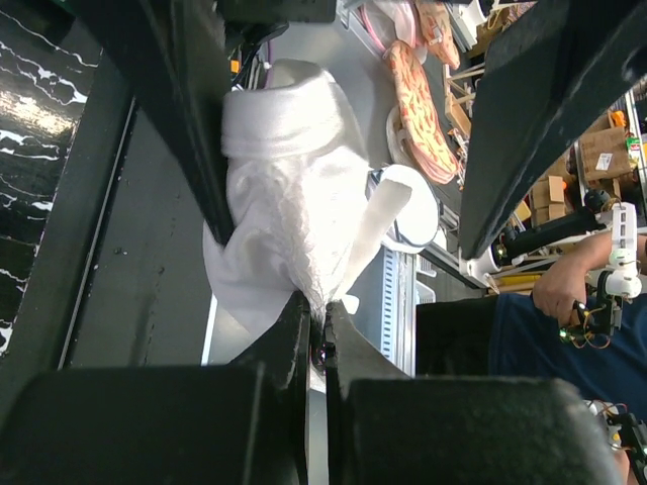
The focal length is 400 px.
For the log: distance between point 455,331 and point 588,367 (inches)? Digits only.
13.2

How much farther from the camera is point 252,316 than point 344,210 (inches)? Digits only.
1.4

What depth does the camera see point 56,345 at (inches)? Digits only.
12.2

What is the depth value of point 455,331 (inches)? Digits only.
42.4

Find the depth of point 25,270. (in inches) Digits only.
11.8

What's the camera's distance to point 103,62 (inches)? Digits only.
14.6

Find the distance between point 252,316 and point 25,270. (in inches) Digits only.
9.9

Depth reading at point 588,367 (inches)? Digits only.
31.4

